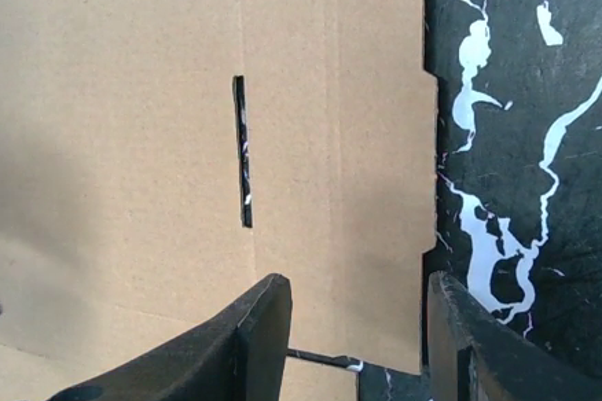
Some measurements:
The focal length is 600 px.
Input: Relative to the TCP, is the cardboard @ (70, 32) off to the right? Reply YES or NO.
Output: NO
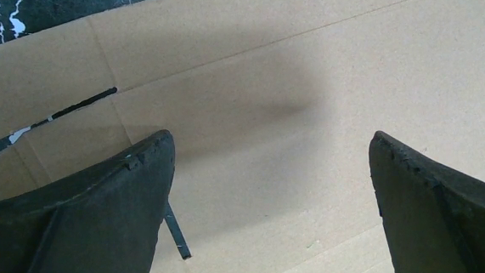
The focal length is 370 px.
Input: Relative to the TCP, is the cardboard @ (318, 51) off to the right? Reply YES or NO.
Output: YES
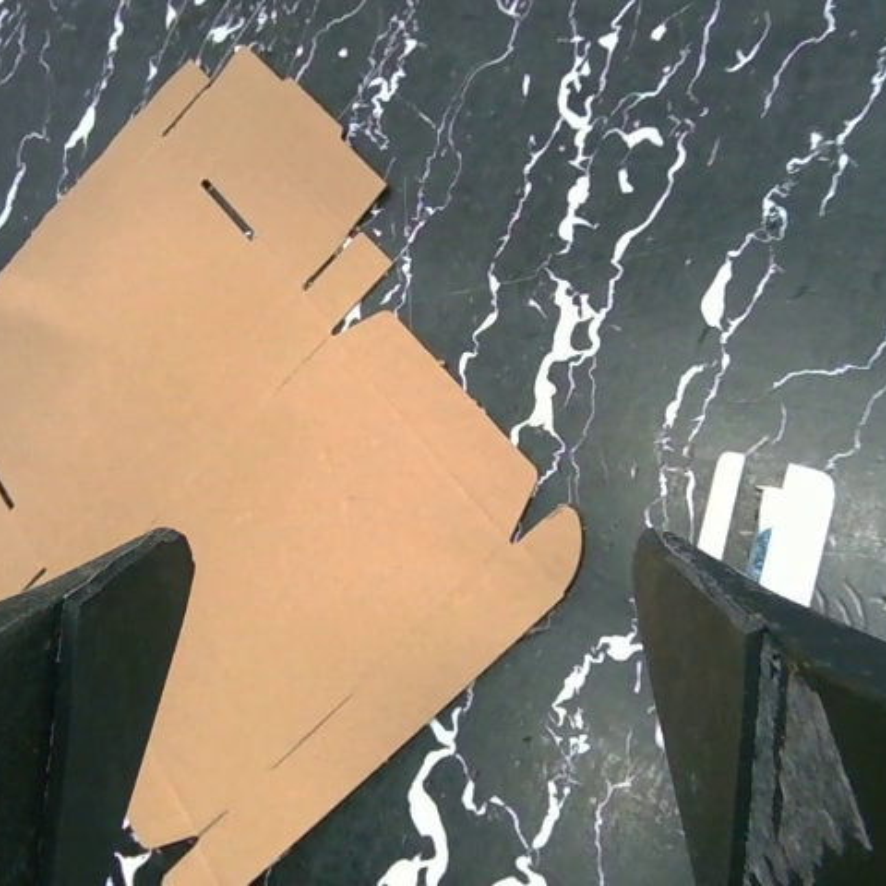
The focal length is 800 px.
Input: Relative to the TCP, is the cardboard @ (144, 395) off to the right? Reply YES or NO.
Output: NO
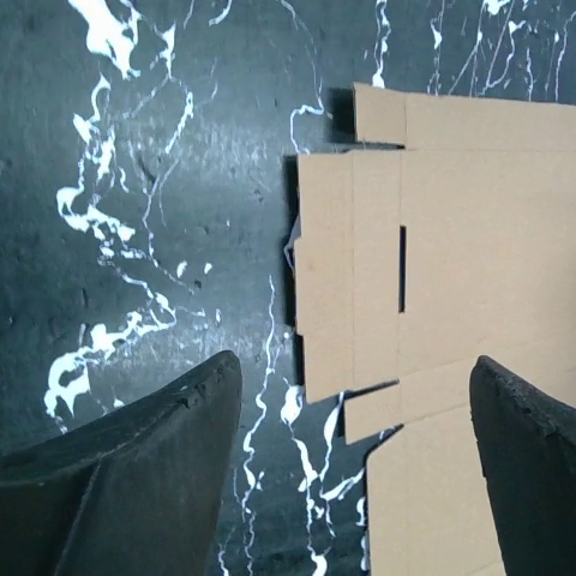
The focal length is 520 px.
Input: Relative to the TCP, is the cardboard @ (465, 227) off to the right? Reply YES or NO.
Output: YES
